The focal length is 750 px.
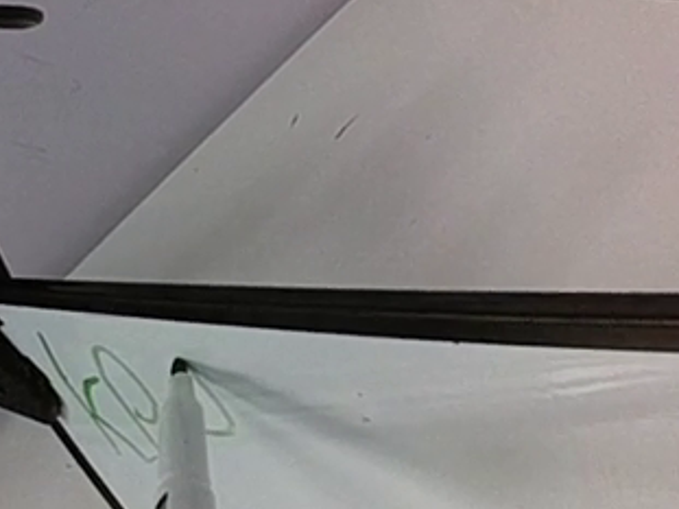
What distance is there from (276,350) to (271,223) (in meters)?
0.414

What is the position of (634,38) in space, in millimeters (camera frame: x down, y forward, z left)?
(-140, 467, -201)

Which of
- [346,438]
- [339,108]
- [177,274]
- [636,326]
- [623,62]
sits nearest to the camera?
[636,326]

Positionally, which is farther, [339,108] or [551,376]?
[339,108]

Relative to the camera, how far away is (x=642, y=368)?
0.284 feet

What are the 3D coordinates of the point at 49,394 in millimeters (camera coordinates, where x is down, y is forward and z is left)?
(40, 196, 80)

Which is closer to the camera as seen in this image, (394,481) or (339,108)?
(394,481)

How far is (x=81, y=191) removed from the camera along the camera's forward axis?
64.4cm

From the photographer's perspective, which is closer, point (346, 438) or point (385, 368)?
point (385, 368)

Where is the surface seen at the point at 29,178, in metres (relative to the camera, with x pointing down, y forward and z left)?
(-0.067, 0.611, 0.268)

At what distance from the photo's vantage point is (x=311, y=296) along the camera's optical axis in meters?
0.117

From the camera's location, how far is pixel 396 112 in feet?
1.802

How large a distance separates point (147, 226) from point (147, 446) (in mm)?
461

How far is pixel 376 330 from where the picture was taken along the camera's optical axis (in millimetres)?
107

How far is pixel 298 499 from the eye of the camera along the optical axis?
0.520ft

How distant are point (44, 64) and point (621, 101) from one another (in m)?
0.453

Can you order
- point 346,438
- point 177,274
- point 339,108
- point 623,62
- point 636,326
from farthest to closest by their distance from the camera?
point 339,108 → point 177,274 → point 623,62 → point 346,438 → point 636,326

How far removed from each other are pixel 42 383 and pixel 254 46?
0.556 metres

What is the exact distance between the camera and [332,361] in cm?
11.7

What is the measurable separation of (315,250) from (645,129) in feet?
0.724

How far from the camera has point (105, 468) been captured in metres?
0.212

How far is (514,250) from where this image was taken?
15.97 inches

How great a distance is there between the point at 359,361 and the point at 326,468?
39 millimetres
